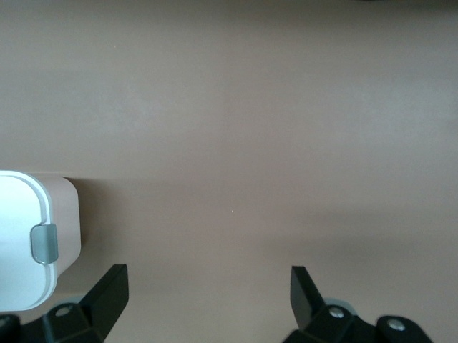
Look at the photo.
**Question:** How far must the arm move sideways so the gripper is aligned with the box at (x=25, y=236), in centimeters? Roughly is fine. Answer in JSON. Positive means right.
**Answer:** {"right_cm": -32}

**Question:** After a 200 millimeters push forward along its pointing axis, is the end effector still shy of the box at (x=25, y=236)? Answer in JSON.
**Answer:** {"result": true}

